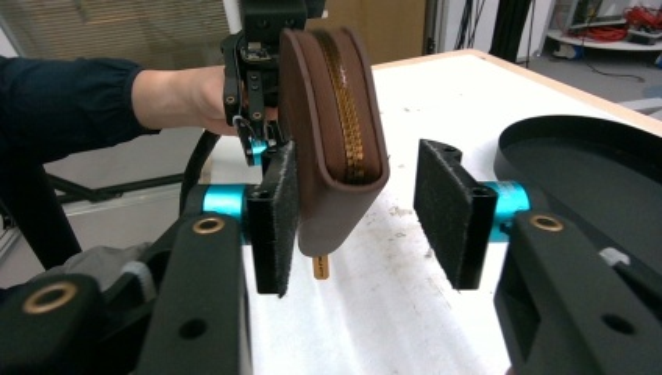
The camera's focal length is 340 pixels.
What is the Euclidean distance between pixel [575, 58] and pixel [52, 110] in meters? Use a full sentence. The 3D distance between pixel [575, 58] and pixel [52, 110] comes to 3.056 meters.
At what distance from the camera does pixel [519, 107] appear in meters? Use a full sentence. As far as I can tell, pixel [519, 107] is 0.469 meters from the camera.
what depth is pixel [575, 58] at
Give it in meters. Use a full sentence. The camera's distance to pixel [575, 58] comes out to 2.436 meters.
